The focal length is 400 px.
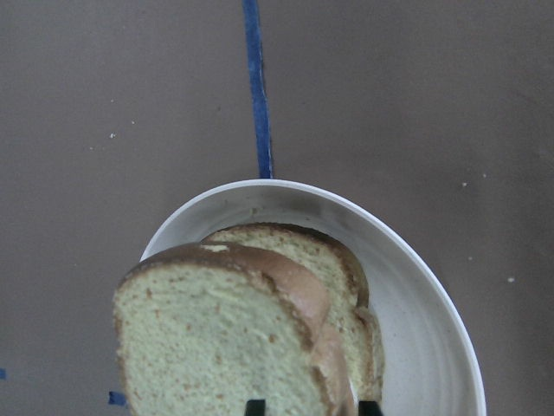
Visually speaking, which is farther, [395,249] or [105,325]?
[105,325]

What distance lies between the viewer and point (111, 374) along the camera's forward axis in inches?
12.20

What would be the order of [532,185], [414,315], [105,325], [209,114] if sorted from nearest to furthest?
[532,185] < [414,315] < [209,114] < [105,325]

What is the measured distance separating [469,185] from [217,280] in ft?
0.393

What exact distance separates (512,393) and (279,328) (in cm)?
11.6

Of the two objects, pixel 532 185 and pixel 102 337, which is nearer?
pixel 532 185

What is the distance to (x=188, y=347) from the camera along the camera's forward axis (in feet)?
0.576

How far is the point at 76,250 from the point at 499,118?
0.996ft

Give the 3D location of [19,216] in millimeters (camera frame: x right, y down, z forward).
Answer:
(-229, 8, 354)

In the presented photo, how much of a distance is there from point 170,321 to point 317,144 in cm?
11.5

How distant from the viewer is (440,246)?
0.189m

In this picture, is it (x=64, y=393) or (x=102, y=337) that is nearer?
(x=102, y=337)

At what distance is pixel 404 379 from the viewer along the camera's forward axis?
199mm

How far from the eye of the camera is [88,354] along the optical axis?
1.054 ft

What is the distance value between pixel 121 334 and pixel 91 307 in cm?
14.0

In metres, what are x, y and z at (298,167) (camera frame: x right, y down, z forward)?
(0.011, -0.022, 0.221)

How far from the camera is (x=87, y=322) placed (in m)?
0.319

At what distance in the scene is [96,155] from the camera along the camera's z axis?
0.299 metres

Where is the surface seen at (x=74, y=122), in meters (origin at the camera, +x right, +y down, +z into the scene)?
(-0.157, -0.065, 0.309)

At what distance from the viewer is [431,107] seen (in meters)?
0.187

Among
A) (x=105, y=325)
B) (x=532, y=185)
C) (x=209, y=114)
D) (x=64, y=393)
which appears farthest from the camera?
(x=64, y=393)

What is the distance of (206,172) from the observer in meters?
0.252
